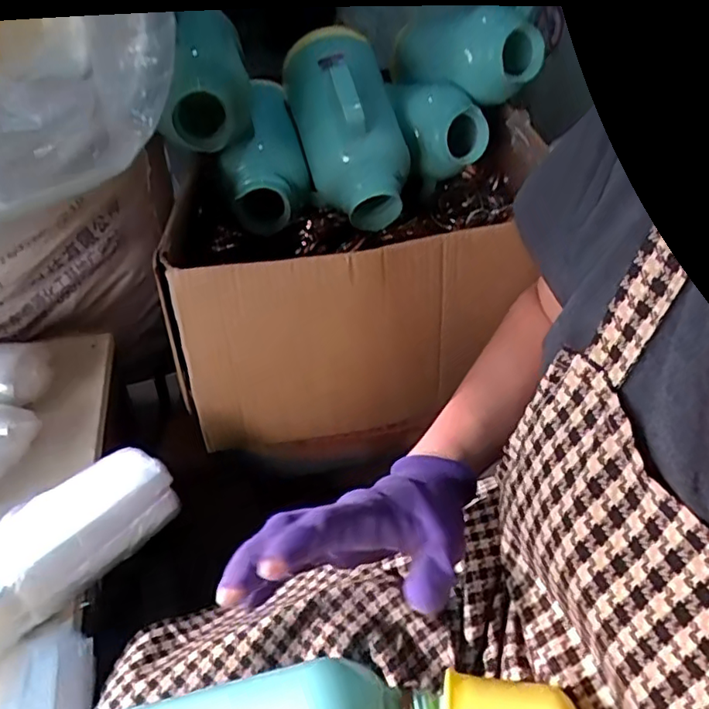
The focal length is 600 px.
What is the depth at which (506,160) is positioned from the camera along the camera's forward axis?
85.9 centimetres

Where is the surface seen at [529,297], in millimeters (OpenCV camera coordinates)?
(149, -49, 510)

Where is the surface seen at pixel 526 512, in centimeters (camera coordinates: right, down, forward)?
(9.0, 8.2, 31.0)

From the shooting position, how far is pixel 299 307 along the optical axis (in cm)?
55.2

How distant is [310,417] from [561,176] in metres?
0.336

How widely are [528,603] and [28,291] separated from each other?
63.0cm

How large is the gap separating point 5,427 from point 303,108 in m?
0.551

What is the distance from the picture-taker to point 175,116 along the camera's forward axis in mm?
704

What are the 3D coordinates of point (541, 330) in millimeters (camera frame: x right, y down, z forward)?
(153, -20, 488)

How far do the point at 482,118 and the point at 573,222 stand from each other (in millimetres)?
542

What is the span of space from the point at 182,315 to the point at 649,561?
40.7 centimetres

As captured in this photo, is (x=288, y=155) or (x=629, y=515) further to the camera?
(x=288, y=155)

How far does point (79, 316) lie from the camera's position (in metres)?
0.789

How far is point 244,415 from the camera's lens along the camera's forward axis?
22.86 inches

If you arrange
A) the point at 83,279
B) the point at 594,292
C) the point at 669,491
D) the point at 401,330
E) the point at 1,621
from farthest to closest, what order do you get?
the point at 83,279 → the point at 401,330 → the point at 1,621 → the point at 594,292 → the point at 669,491

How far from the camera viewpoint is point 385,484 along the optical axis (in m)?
0.391

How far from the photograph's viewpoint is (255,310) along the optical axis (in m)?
0.539

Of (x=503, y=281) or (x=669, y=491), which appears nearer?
(x=669, y=491)

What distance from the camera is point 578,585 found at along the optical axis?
26.9 cm

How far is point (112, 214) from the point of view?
0.746 meters

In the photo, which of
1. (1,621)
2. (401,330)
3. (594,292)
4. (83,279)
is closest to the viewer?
(594,292)

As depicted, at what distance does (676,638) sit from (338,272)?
1.303 feet

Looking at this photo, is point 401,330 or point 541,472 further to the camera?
point 401,330
